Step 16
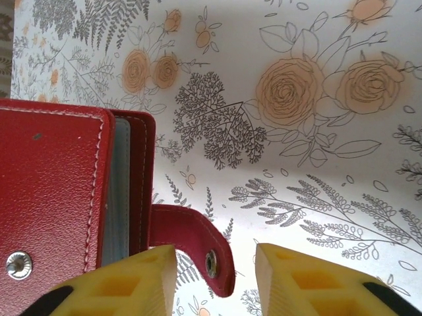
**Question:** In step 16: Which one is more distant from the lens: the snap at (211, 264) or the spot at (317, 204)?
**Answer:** spot at (317, 204)

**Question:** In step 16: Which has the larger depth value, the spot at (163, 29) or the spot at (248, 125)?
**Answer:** spot at (163, 29)

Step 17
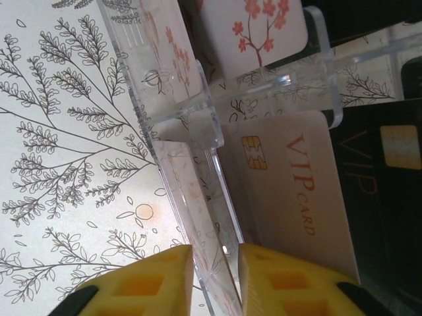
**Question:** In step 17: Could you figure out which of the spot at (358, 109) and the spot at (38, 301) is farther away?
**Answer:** spot at (38, 301)

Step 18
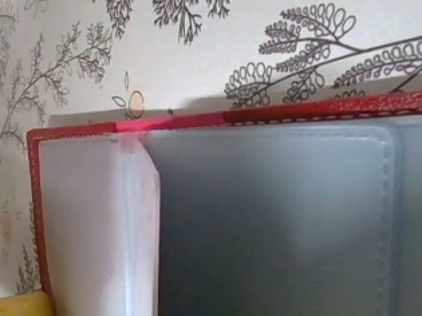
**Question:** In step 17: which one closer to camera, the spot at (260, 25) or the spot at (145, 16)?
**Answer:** spot at (260, 25)

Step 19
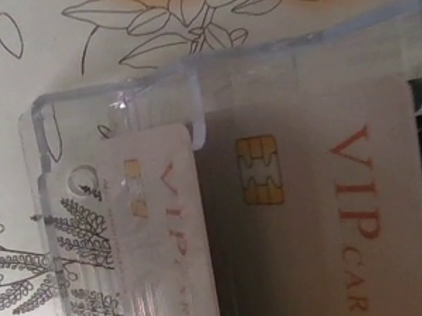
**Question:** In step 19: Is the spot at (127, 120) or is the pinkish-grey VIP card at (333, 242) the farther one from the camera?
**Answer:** spot at (127, 120)

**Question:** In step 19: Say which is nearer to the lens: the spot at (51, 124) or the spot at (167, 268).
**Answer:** spot at (167, 268)

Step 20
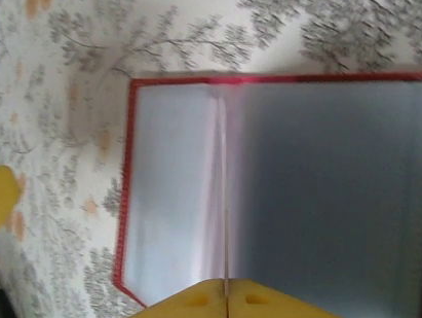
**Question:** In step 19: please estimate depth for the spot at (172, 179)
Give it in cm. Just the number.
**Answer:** 8.5

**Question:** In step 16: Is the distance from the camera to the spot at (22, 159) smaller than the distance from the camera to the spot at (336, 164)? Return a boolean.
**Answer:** True

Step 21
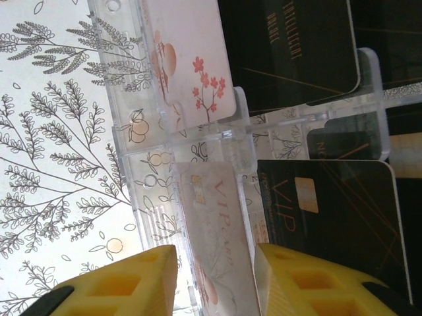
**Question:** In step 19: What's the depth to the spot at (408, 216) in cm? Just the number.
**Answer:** 7.0

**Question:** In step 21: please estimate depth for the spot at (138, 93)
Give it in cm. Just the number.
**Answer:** 14.3

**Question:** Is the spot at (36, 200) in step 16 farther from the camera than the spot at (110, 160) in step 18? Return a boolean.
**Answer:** False

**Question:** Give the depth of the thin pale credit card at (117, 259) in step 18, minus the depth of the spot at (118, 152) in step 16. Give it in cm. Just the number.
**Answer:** 4.9

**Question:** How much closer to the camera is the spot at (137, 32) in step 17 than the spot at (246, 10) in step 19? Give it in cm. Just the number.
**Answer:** 2.4

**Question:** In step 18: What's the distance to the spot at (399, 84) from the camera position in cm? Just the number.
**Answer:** 7.9

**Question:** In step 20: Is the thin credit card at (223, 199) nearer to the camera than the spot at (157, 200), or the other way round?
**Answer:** thin credit card at (223, 199)

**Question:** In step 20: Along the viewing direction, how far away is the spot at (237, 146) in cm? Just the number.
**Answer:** 14.4

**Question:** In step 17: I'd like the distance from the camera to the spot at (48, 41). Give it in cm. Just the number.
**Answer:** 11.4

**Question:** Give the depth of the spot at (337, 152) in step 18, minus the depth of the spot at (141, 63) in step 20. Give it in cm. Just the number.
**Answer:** -12.2

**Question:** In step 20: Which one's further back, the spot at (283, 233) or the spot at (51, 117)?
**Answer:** spot at (51, 117)

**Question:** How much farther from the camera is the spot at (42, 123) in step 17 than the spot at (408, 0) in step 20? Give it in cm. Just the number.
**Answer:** 2.1

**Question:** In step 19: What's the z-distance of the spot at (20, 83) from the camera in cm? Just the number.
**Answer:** 12.7

